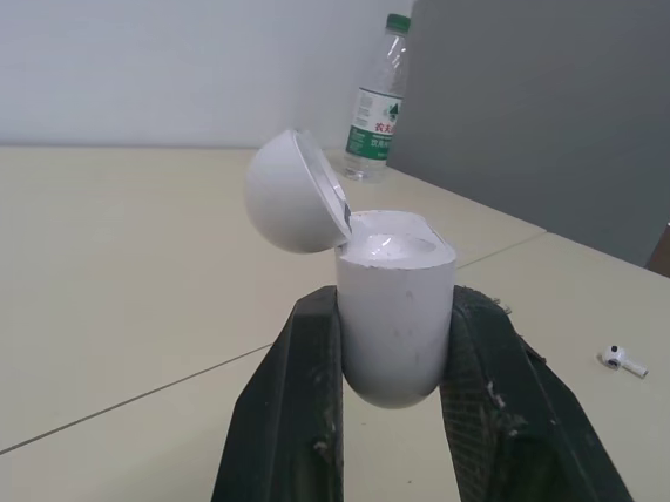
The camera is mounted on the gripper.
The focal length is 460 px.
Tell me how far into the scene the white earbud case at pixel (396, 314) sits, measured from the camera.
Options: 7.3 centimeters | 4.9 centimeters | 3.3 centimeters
7.3 centimeters
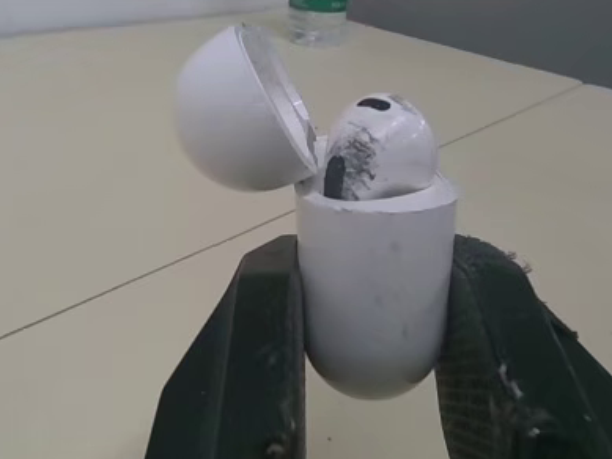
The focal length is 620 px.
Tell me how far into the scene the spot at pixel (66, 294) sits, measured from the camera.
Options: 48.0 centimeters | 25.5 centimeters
25.5 centimeters
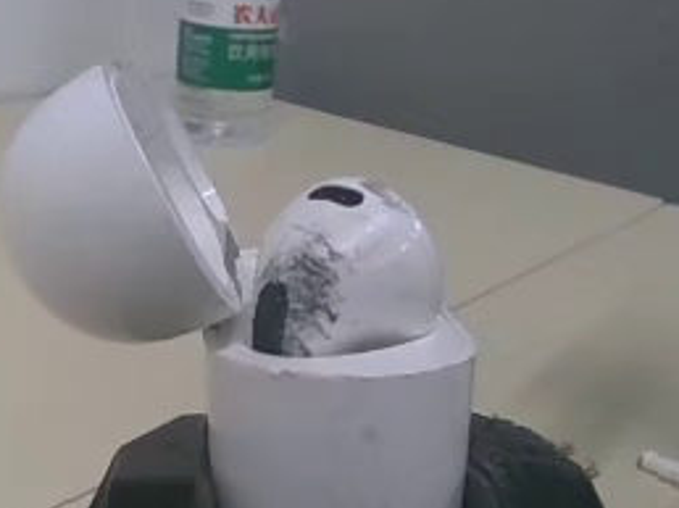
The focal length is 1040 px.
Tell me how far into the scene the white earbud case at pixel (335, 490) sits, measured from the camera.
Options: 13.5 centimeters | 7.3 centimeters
7.3 centimeters
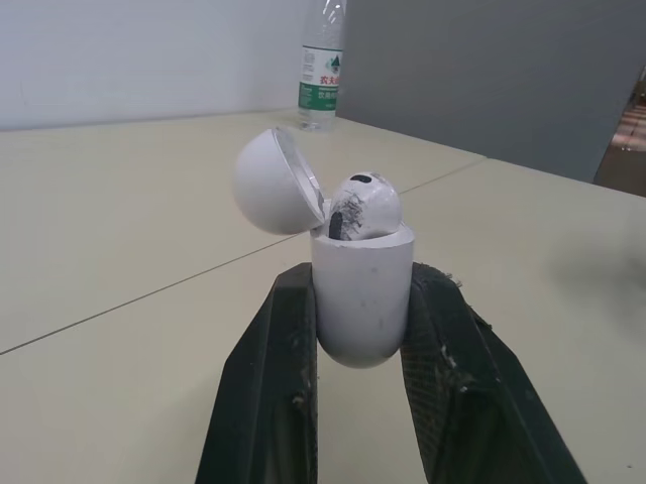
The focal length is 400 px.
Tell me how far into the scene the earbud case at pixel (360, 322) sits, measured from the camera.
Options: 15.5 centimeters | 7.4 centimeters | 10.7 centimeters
7.4 centimeters
